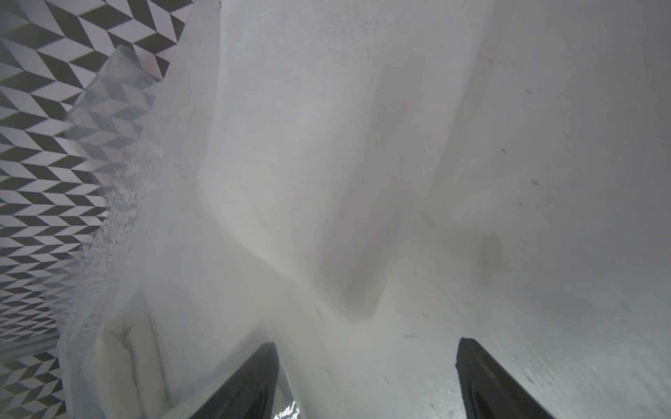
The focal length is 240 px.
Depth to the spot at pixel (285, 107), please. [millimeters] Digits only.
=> 131
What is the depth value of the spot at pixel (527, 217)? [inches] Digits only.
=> 4.2
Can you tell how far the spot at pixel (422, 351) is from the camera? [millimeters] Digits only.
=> 128
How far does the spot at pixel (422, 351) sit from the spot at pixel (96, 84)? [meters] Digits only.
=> 0.426
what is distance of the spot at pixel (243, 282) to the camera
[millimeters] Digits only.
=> 198
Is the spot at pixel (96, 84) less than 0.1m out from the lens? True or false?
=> false
